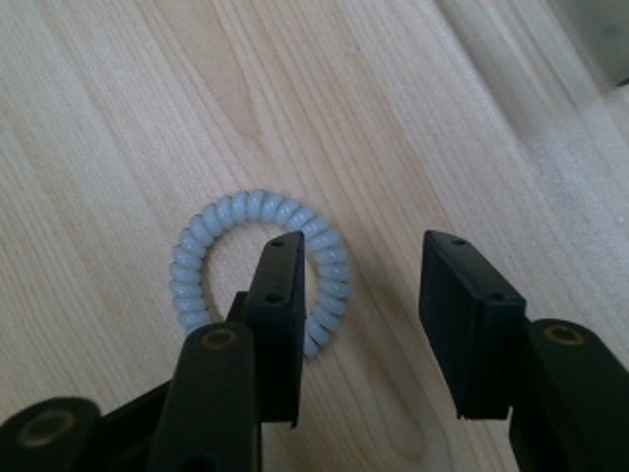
[request] depth from camera for the spot at column 333, row 268
Use cm.
[reply] 12.2 cm
[request] Checking: how far is the spot at column 99, row 191 from the spot at column 89, row 144 (cm)?
[reply] 1.5 cm
[request] Guess how far the spot at column 89, row 144 is from the lens. Use cm.
[reply] 13.2 cm
[request] I want to know how far the spot at column 223, row 307 is from the spot at column 154, row 160. Use cm.
[reply] 4.9 cm
[request] Estimate depth: the spot at column 472, row 408. Use cm.
[reply] 7.5 cm
